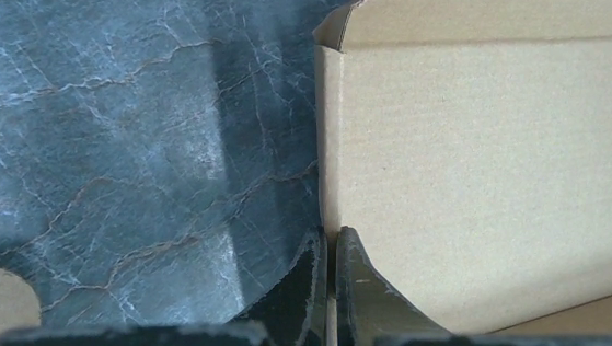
Camera distance of point x=273, y=262 (centimetres)? Roughly is fine. Write numbers in words.
Answer: eighteen centimetres
Depth estimate for point x=334, y=135, please. (Unit: centimetres) Roughly is fine. Write numbers in words.
Answer: fourteen centimetres
what depth is point x=519, y=106 at
(Unit: centimetres) Roughly is fine. Write numbers in words.
Answer: eighteen centimetres
Range to point x=461, y=254 (centimetres)? Roughly is fine. Write numbers in words.
Answer: nineteen centimetres
